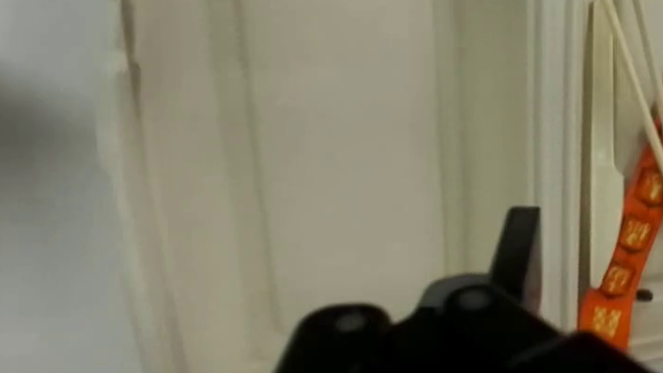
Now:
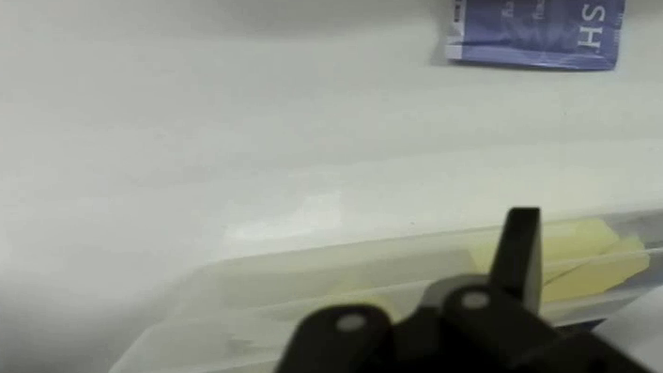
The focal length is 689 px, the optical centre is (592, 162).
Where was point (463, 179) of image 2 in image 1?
out of view
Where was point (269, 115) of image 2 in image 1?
out of view
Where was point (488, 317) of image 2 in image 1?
on the gripper
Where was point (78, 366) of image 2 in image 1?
out of view
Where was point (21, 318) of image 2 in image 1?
out of view
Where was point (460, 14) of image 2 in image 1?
out of view
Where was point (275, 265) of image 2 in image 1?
out of view
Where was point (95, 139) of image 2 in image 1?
out of view
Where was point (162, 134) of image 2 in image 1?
out of view
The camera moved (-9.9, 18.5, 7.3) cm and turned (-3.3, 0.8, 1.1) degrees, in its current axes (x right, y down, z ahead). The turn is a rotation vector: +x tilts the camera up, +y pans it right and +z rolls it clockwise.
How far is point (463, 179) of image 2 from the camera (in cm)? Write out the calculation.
In image 1: out of view, so can't triangulate
Depth ~ 30.8 cm
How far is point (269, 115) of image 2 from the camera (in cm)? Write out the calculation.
In image 1: out of view, so can't triangulate
Depth ~ 27.2 cm
